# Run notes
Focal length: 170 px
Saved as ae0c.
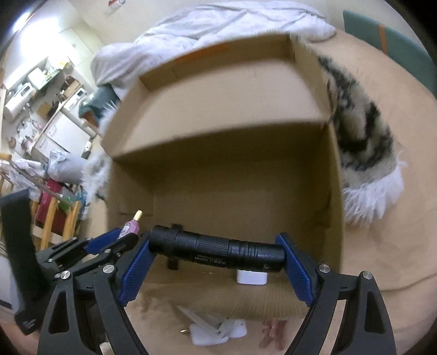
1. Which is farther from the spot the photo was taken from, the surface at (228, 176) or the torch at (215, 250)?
the surface at (228, 176)
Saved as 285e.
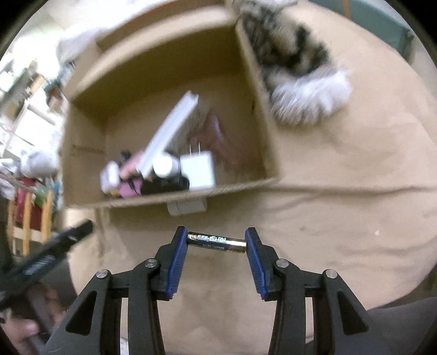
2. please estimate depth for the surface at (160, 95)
approximately 243 mm
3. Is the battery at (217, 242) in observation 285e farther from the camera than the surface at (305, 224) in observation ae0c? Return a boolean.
false
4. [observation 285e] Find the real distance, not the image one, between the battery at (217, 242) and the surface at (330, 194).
approximately 154 mm
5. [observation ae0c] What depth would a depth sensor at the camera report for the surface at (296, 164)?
approximately 218 mm
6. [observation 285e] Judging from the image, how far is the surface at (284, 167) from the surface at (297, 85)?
approximately 116 mm
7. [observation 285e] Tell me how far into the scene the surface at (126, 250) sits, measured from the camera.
approximately 217 mm
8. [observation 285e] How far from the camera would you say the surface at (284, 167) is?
approximately 196 mm
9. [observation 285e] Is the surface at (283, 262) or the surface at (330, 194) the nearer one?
the surface at (283, 262)
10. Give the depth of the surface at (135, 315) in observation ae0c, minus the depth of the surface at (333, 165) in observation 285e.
50 mm
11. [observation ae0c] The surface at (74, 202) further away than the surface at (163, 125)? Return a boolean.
true
